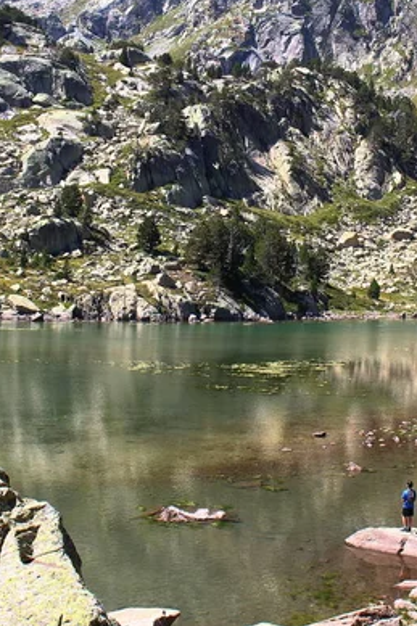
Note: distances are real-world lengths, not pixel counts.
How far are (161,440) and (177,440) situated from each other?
1.08 m

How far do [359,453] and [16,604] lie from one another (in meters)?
32.6

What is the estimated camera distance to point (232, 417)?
177 ft

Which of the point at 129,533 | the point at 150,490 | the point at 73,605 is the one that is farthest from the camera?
the point at 150,490

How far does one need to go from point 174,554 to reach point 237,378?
45.2 m

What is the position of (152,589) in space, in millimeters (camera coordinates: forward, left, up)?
(24595, 1973, -9730)

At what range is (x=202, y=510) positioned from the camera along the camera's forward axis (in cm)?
3230

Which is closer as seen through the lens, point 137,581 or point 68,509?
point 137,581

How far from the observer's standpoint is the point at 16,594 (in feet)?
49.3

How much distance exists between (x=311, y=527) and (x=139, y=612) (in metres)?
12.7

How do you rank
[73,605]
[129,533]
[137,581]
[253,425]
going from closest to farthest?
1. [73,605]
2. [137,581]
3. [129,533]
4. [253,425]

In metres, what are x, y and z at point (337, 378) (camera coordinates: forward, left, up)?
(75.44, -14.10, -7.29)

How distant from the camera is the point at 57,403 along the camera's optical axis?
189ft

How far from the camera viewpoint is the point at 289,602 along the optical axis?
23892mm

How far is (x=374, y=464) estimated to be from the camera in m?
41.6

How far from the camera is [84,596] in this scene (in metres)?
14.7

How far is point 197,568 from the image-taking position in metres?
26.6

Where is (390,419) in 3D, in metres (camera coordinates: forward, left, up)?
(55.22, -14.54, -8.54)

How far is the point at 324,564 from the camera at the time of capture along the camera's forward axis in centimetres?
2727

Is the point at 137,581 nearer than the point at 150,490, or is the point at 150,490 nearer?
the point at 137,581

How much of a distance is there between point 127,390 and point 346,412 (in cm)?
2020

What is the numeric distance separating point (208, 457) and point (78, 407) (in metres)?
17.3

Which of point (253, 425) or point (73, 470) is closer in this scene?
point (73, 470)
